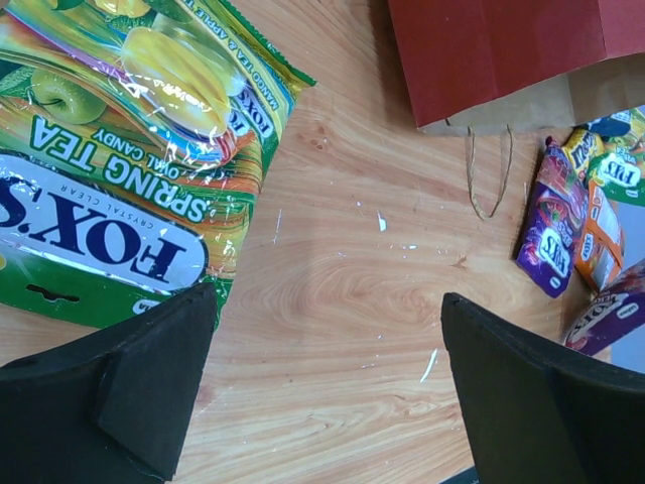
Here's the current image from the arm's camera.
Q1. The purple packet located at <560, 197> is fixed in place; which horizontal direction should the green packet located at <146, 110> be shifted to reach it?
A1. right

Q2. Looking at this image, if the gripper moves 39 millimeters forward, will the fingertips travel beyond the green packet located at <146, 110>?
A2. no

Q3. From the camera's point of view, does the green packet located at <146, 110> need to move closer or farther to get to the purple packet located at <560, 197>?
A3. farther

